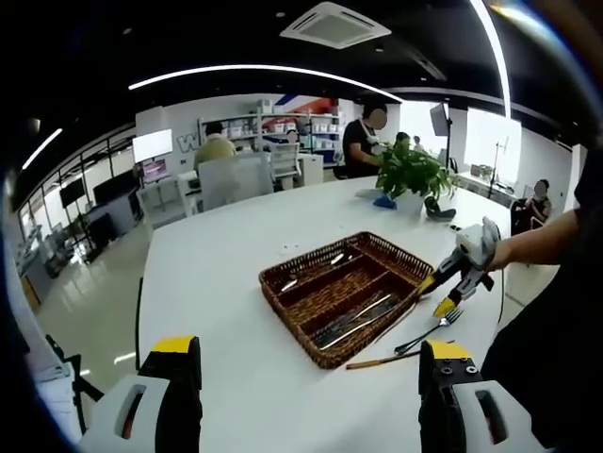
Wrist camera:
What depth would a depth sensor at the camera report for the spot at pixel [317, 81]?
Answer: 376.2 centimetres.
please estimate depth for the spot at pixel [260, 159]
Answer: 118.0 centimetres.
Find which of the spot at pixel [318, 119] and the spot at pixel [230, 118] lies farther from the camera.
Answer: The spot at pixel [318, 119].
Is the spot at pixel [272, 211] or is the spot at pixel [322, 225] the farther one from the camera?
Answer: The spot at pixel [272, 211].
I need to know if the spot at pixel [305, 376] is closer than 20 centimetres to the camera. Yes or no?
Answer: No.
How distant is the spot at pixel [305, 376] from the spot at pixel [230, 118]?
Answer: 471.1 centimetres.
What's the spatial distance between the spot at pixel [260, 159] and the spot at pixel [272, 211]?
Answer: 53.8 centimetres.
